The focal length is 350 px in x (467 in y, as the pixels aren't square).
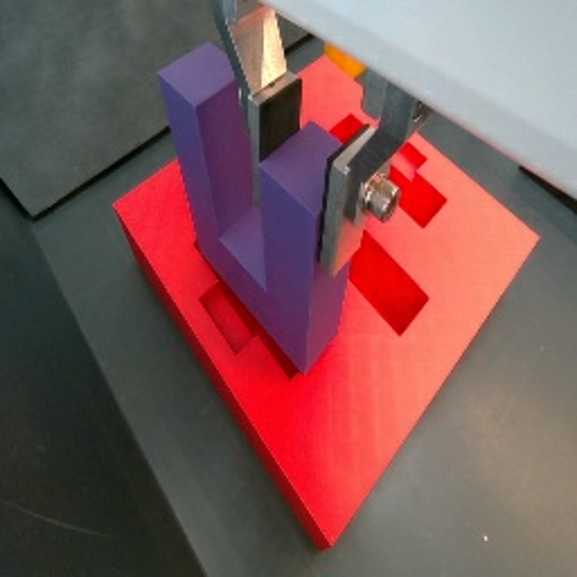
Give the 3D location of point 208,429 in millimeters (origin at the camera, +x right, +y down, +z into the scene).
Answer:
(-52, 74, 252)

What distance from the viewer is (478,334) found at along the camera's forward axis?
289 millimetres

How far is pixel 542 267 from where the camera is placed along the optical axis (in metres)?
0.320

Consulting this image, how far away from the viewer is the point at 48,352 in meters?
0.222

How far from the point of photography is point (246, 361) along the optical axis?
0.218 meters

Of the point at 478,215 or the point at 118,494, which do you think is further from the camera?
the point at 478,215

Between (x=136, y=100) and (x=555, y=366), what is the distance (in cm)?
42.1

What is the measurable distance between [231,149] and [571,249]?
333 millimetres

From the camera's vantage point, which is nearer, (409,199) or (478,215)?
(478,215)

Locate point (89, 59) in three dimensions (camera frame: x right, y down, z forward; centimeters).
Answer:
(-18.3, -16.5, 33.2)

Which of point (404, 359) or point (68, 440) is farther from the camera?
point (404, 359)

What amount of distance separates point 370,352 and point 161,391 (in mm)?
154

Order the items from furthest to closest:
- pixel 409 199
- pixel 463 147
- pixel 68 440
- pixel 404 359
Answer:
pixel 463 147 > pixel 409 199 > pixel 404 359 > pixel 68 440

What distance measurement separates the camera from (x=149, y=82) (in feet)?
1.185

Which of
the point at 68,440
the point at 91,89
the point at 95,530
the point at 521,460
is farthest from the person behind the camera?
the point at 91,89

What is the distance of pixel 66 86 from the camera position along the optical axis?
0.325 metres

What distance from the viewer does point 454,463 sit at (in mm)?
248

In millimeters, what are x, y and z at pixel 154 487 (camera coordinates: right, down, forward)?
(-84, 97, 230)

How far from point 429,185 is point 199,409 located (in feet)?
0.733

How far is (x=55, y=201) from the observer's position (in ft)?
1.083

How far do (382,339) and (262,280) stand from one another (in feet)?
0.283

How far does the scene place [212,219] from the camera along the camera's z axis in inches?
7.93

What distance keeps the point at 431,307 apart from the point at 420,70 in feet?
0.616
